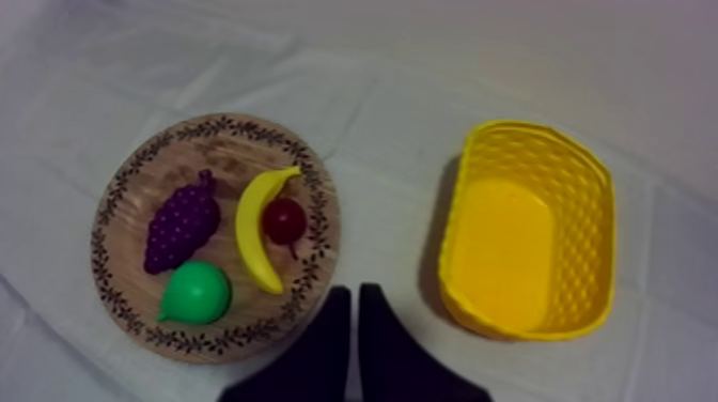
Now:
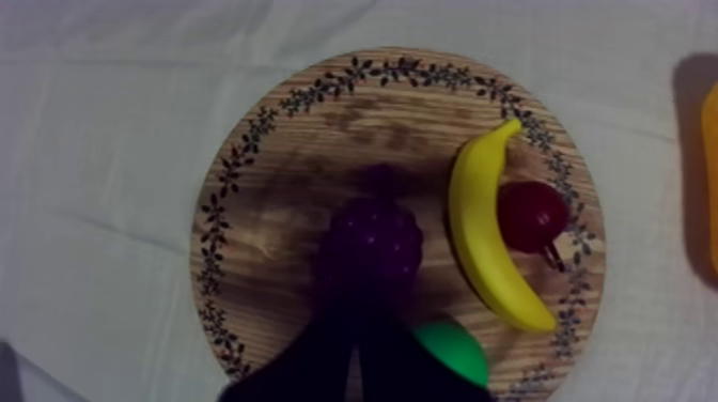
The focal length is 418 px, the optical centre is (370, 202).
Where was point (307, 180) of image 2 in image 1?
[175, 177]
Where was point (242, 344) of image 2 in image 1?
[107, 256]
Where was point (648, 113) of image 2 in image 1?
[410, 184]
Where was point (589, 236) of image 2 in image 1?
[325, 246]
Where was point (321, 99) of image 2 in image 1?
[198, 135]
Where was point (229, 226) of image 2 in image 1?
[126, 190]
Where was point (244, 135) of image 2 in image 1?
[152, 144]
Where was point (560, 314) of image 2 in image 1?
[292, 290]
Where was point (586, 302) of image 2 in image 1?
[312, 287]
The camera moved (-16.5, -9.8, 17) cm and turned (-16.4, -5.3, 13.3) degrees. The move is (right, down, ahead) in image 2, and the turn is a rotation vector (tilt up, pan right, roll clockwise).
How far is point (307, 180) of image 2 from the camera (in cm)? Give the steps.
Match in image 1: (175, 177)
Lens distortion: too large to triangulate
Depth: about 30.0 cm
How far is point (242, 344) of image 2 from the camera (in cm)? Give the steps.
Match in image 1: (107, 256)
Lens distortion: too large to triangulate
Depth: about 28.2 cm
